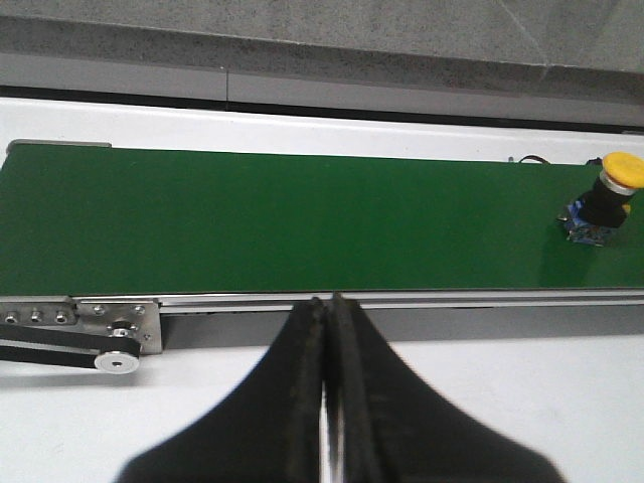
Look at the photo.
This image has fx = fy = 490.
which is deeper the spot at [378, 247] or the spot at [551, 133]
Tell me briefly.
The spot at [551, 133] is farther.
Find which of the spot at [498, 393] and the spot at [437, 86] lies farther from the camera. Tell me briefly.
The spot at [437, 86], it's more distant.
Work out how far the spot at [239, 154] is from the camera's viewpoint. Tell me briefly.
Approximately 17.0 inches.
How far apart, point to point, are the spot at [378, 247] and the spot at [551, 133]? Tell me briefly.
Close to 15.9 inches.
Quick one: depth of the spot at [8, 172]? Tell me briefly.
Estimated at 14.9 inches.
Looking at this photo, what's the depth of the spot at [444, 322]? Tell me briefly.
Depth: 16.7 inches.
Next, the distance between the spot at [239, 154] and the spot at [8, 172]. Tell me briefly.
I'd say 6.9 inches.
